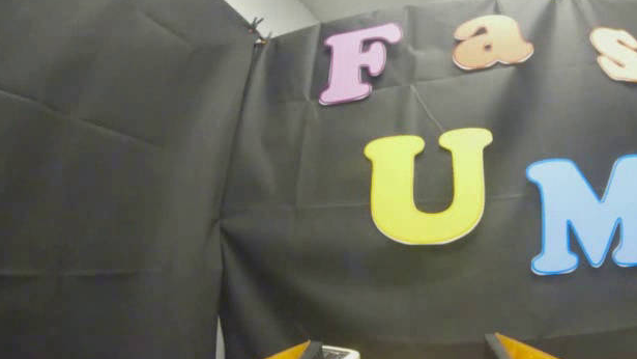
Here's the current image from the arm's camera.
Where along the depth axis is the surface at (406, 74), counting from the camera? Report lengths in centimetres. 104.1 centimetres
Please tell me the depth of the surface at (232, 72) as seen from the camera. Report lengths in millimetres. 1362 millimetres
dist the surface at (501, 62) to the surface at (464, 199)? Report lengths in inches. 21.3 inches
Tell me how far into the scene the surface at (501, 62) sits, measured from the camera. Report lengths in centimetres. 88.2 centimetres
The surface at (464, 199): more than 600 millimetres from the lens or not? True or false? True
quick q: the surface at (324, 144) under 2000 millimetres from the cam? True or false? True
